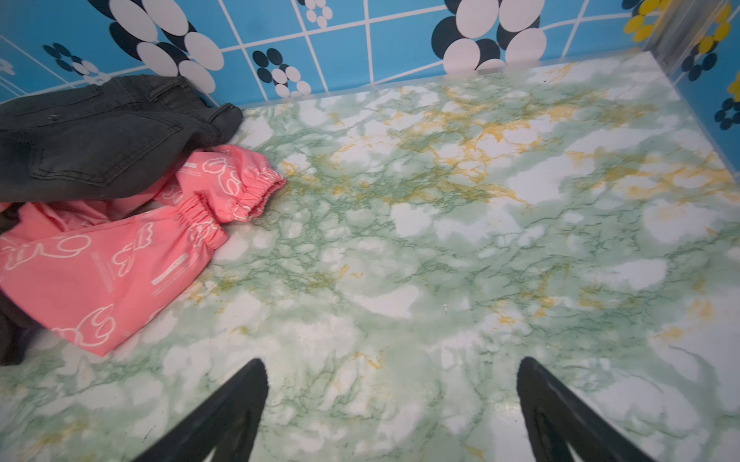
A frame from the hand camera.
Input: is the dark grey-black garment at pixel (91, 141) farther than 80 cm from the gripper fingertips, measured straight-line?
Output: No.
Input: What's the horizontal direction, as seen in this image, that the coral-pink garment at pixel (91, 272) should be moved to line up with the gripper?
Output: Right.
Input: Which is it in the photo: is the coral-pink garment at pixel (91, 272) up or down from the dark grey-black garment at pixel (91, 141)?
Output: Down.
